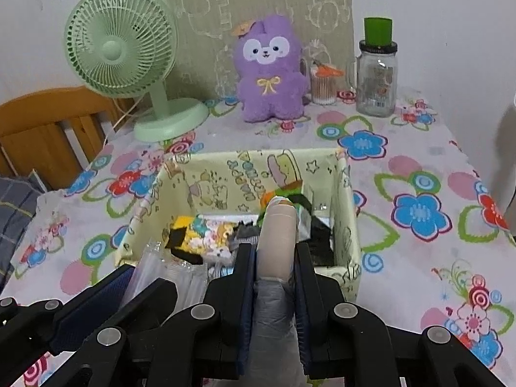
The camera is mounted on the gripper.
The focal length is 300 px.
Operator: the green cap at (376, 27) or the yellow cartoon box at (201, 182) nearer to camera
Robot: the yellow cartoon box
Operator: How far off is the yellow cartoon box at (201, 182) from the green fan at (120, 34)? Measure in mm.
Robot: 292mm
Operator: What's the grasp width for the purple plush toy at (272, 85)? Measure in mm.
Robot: 120mm
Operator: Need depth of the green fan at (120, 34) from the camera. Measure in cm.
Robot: 40.3cm
